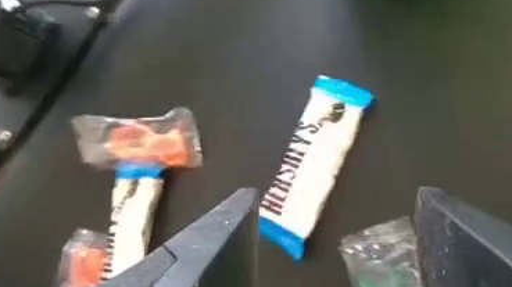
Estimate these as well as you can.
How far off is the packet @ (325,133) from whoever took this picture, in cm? 24.1
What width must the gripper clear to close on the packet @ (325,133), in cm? 2.9
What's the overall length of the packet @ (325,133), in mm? 93
